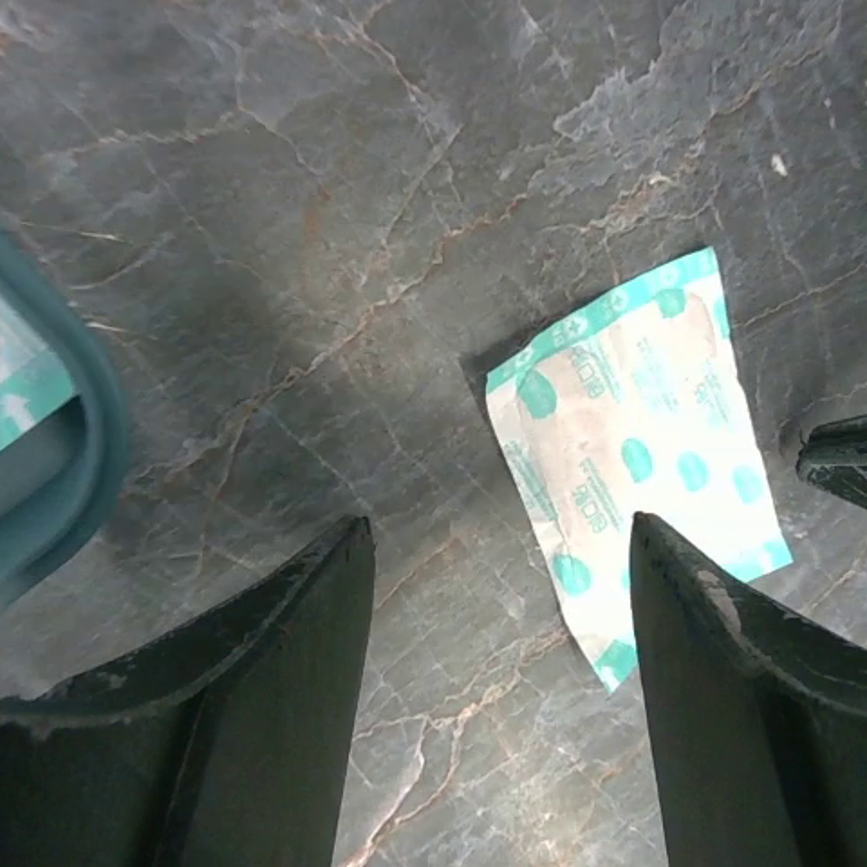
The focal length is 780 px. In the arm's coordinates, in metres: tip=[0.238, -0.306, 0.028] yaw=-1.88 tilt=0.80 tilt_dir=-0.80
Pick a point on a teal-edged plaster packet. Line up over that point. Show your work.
Teal-edged plaster packet: at (616, 401)
Where the gripper would land: (461, 508)
Offset right in the picture: about 0.038 m
Offset up in the picture: about 0.020 m
Picture right, in the arm's axes = (cos(yaw), sin(yaw)) = (cos(-1.88), sin(-1.88)) = (-0.304, -0.953)
Picture up, in the arm's axes = (-sin(yaw), cos(yaw)) = (0.953, -0.304)
Move = offset right * picture right + offset up * picture up = 0.038 * (-0.304, -0.953) + 0.020 * (0.953, -0.304) = (0.008, -0.042) m
New position = tip + move = (0.238, -0.306) + (0.008, -0.042) = (0.246, -0.348) m
Length of the move = sqrt(0.008^2 + (-0.042)^2) = 0.043 m
Lined up to begin with (within 0.02 m)? 0.043 >= 0.02, so no
